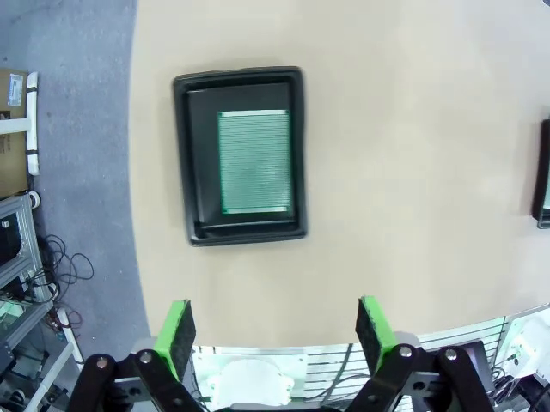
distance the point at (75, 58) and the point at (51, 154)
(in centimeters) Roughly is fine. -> 45 centimeters
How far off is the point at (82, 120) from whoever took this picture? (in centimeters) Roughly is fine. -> 112 centimeters
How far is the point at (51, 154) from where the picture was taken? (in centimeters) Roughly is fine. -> 115 centimeters
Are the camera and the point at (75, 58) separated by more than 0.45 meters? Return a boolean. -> true
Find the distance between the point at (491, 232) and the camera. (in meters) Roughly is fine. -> 0.40 meters
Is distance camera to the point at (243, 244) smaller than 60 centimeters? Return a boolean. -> true
